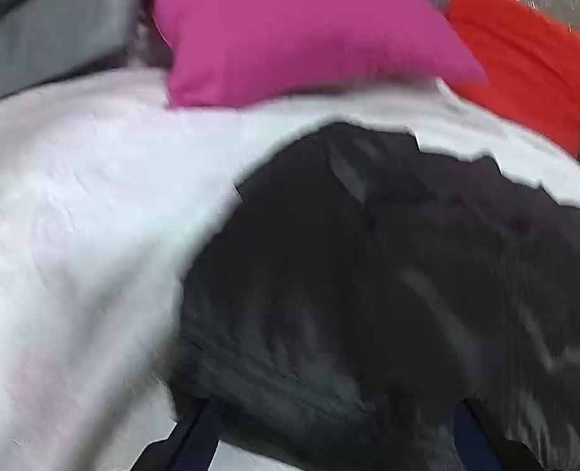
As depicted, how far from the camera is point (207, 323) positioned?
143 mm

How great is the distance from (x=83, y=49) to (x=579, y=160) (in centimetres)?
114.4

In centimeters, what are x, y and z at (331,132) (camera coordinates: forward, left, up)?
(26.8, -2.8, 7.4)

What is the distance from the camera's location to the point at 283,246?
0.580 ft

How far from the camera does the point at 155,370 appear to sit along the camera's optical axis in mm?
173

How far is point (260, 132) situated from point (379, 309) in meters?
0.23

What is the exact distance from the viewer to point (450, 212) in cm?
22.9

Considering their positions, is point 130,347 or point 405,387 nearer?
point 405,387

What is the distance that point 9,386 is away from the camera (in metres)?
0.15

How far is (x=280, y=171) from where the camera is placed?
220mm

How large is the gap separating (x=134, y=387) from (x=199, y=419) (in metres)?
0.09

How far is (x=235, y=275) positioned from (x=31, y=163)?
9.49 inches

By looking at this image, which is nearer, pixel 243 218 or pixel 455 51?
pixel 243 218

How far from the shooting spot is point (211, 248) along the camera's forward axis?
0.17 meters

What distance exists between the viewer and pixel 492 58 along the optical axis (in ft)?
2.21

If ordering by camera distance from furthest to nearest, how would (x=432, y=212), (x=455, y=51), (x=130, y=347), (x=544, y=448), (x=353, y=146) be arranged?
(x=455, y=51) > (x=353, y=146) > (x=432, y=212) > (x=130, y=347) > (x=544, y=448)

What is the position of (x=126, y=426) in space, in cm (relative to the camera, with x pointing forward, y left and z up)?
(15.0, 7.8, -8.3)

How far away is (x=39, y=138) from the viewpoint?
297 millimetres

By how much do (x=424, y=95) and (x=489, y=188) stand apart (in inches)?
10.63

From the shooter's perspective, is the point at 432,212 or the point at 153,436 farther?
the point at 432,212

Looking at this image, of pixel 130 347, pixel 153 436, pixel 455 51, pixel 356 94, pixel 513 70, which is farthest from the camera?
pixel 513 70

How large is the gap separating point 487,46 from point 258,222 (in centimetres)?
77.0

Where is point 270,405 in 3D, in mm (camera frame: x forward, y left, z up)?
(130, 8, -61)
